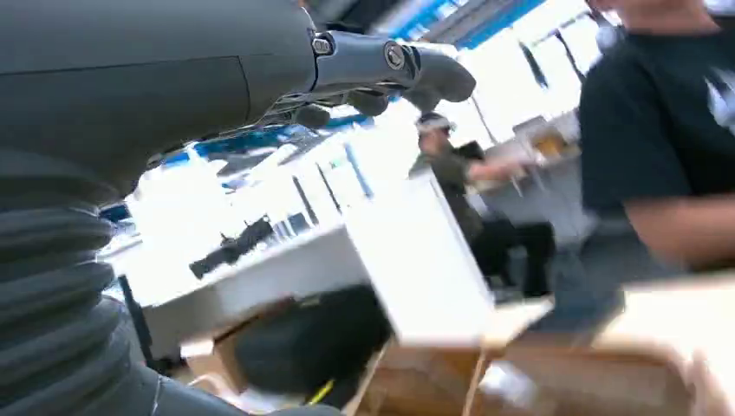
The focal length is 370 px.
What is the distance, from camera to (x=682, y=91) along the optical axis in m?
0.470

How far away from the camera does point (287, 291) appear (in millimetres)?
817
